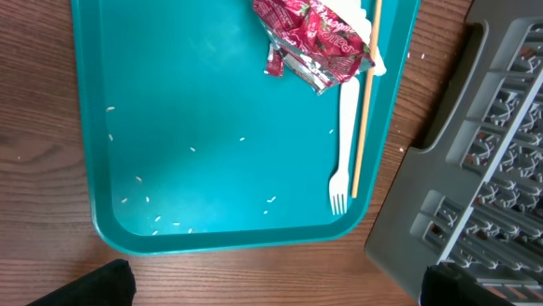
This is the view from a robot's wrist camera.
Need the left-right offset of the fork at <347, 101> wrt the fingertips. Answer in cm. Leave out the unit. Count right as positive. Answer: 7.3
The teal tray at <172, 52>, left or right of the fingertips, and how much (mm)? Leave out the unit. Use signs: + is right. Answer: -91
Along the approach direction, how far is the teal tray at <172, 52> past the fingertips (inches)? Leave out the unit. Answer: 8.1
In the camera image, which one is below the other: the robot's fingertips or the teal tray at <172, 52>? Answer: the robot's fingertips
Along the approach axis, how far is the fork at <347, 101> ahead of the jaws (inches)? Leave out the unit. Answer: 9.9
